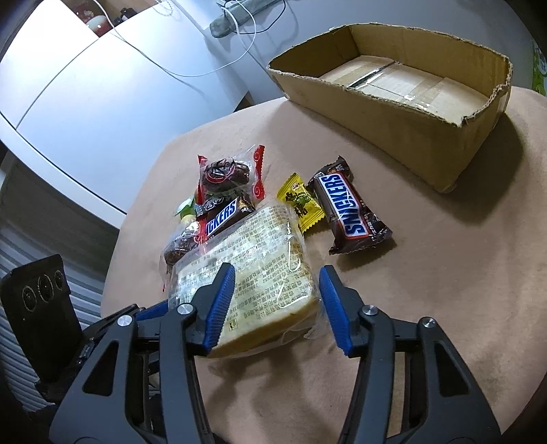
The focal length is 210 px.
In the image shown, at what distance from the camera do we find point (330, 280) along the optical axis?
3.85 inches

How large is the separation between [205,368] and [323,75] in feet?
1.257

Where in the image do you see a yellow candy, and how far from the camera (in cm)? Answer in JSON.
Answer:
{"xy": [303, 204], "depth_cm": 15.8}

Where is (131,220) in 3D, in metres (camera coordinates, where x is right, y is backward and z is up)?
(-0.299, -0.367, -0.010)

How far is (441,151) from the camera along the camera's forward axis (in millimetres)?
84

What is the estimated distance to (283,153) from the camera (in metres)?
0.217

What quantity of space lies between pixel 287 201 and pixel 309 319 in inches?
3.79

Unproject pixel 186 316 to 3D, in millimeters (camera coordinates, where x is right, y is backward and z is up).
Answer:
(-34, -69, -38)

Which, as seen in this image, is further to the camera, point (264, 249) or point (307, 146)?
point (307, 146)

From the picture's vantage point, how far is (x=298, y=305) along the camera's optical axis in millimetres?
103

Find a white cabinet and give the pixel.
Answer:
[85, 85]

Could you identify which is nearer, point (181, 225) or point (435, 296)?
point (435, 296)

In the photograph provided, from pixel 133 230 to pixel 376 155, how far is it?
1.342 ft

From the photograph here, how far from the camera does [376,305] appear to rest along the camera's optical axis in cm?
10.9

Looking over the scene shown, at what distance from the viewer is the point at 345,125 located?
180mm

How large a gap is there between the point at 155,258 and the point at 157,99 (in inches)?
17.39

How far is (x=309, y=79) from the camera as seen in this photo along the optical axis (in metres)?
0.146

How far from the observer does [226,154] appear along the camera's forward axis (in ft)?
0.904

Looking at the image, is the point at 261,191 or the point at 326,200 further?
the point at 261,191
